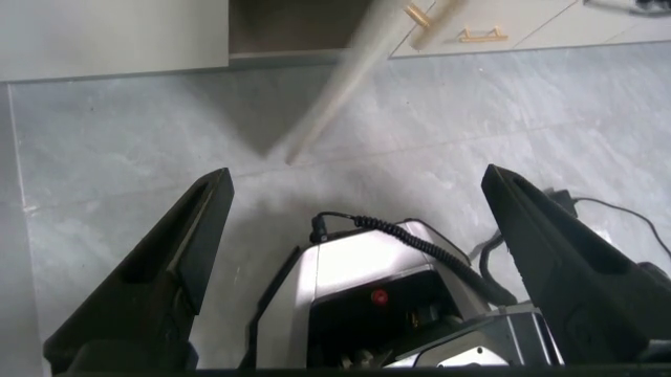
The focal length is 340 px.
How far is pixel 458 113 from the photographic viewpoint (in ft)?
3.354

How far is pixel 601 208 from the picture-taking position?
1.115 meters

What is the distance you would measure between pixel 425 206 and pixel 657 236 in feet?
3.091

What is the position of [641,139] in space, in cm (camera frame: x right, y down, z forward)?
(117.8, -21.2, 127.6)

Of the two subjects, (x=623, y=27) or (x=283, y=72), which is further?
(x=623, y=27)

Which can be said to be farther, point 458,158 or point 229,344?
point 458,158

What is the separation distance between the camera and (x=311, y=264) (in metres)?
0.576

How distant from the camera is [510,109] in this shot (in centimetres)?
109.0

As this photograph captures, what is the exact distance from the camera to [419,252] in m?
0.629

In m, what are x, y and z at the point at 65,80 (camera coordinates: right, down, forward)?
(-0.574, -0.246, 0.716)

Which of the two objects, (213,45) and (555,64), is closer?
(213,45)

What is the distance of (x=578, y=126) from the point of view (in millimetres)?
1176

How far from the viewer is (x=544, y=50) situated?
117.6cm

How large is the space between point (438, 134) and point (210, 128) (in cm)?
62.6

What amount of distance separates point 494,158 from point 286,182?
65.1 centimetres

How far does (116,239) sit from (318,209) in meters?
0.440

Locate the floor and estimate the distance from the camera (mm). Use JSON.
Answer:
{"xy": [125, 136], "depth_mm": 738}

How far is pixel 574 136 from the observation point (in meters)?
1.163
